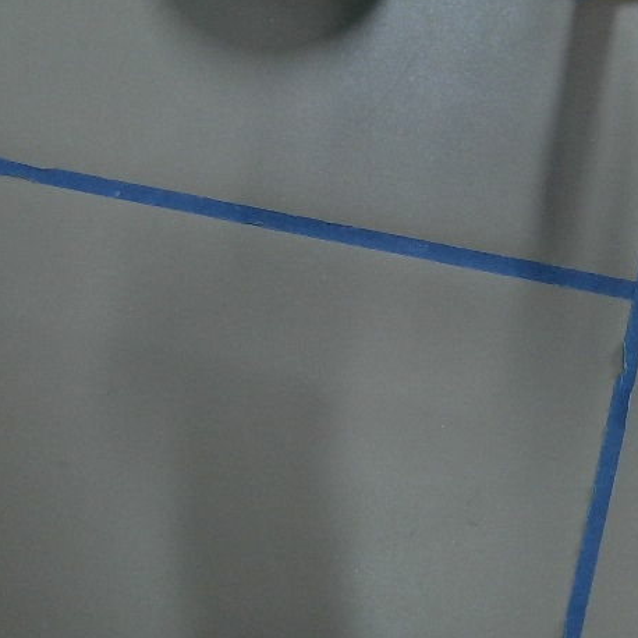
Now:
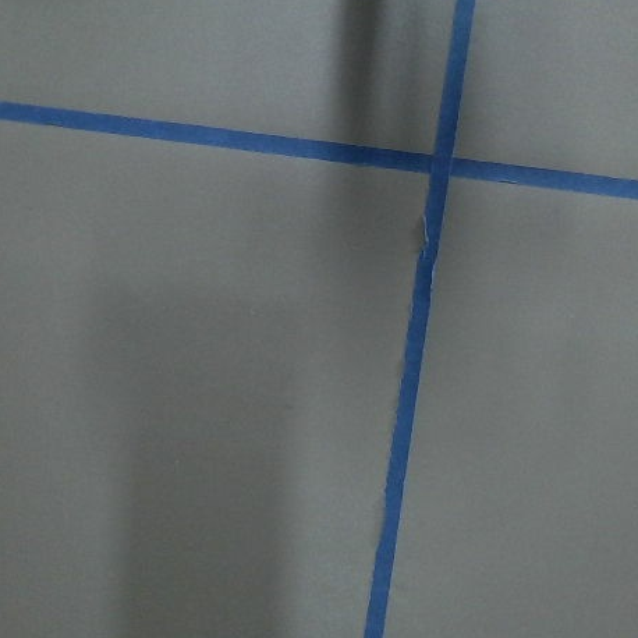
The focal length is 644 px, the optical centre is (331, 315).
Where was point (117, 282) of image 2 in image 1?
[306, 385]
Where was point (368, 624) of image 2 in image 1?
out of view
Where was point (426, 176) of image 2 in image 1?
[629, 302]
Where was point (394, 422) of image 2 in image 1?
[579, 548]
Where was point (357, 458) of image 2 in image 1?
[538, 582]
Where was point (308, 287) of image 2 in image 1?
[500, 405]
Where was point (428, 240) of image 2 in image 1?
[626, 366]
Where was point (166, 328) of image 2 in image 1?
[352, 435]
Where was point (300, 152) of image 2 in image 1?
[500, 269]
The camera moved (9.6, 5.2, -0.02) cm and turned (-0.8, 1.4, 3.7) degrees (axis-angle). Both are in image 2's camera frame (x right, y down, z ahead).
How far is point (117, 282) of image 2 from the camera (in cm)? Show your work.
Match in image 1: (306, 385)
Lens distortion: small
Without the rotation = (306, 385) rotated by (0.8, -1.4, -3.7) degrees = (295, 378)
Parallax in x = 295 − 117 = 178 px
Pixels from centre = 295 − 331 = -36 px
Depth = (focal length × move right − pixels from centre × move ahead) / parallax = (644 × 9.6 − (-36) × (-0.02)) / 178 = (6182.4 − 0.72) / 178 = 6181.68 / 178 = 34.7 cm
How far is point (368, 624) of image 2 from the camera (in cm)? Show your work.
Match in image 1: out of view, so can't triangulate
Depth ≈ 34.5 cm
